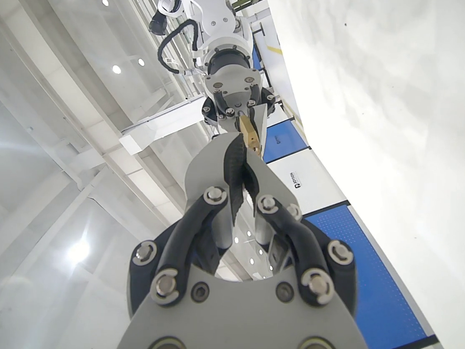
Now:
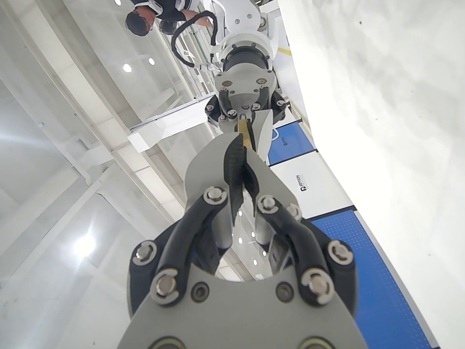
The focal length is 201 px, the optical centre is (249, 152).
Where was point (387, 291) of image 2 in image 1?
[382, 282]
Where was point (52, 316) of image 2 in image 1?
[48, 323]
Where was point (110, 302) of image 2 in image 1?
[106, 306]
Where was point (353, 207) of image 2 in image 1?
[346, 202]
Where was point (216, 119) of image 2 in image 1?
[215, 118]
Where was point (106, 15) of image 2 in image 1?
[93, 15]
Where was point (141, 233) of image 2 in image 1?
[136, 236]
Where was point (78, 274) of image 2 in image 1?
[73, 280]
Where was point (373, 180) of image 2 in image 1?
[362, 172]
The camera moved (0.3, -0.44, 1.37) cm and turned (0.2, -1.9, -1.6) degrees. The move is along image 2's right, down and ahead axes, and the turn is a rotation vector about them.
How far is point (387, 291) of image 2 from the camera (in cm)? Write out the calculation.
Same point in image 1: (382, 282)
Lens distortion: too large to triangulate
Depth ≈ 174.3 cm
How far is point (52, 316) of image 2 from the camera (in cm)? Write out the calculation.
Same point in image 1: (48, 323)
Lens distortion: too large to triangulate
Depth ≈ 206.2 cm
